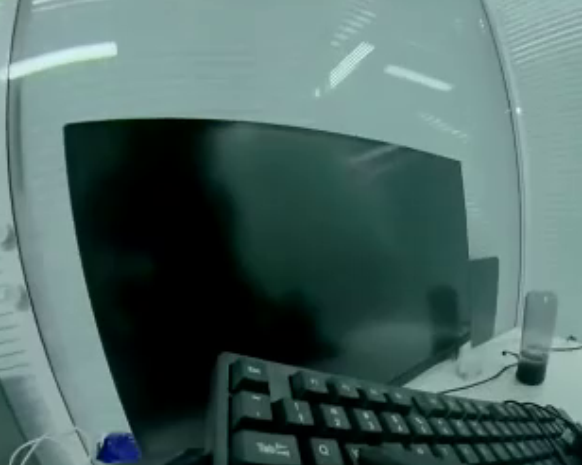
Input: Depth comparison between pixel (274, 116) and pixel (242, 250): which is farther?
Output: Of pixel (274, 116) and pixel (242, 250), the more distant from the viewpoint is pixel (274, 116).
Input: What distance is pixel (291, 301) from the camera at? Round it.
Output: From where the picture was taken, pixel (291, 301) is about 29 centimeters away.
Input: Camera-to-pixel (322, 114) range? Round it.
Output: The distance between the camera and pixel (322, 114) comes out to 55 centimeters.
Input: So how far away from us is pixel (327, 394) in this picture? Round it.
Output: The distance from the camera to pixel (327, 394) is 9 centimeters.
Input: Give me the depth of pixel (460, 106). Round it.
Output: The camera is separated from pixel (460, 106) by 70 centimeters.
